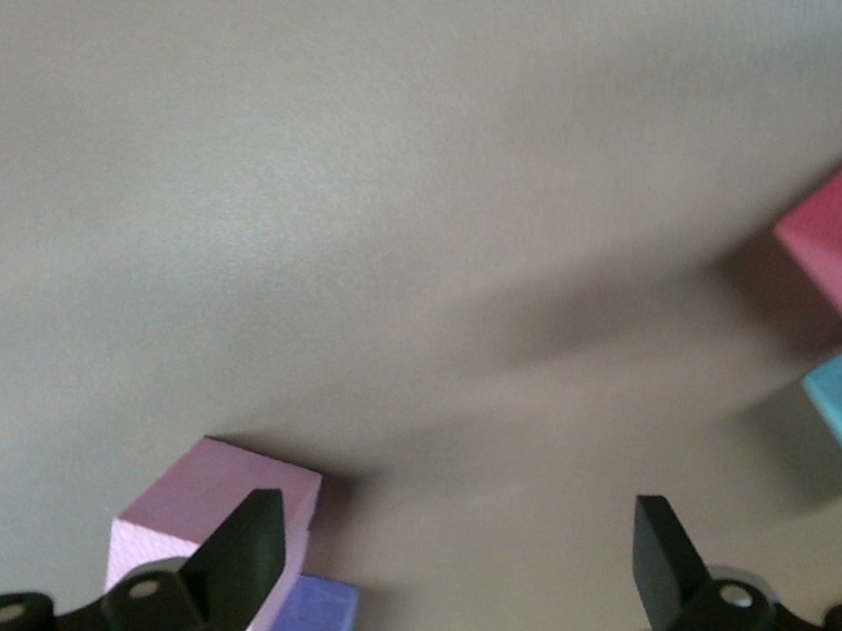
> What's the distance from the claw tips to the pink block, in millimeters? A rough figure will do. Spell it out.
one hundred thirty-one millimetres
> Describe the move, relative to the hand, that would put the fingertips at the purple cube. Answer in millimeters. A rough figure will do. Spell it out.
left: seventy-six millimetres; down: ninety-three millimetres; forward: ninety-nine millimetres
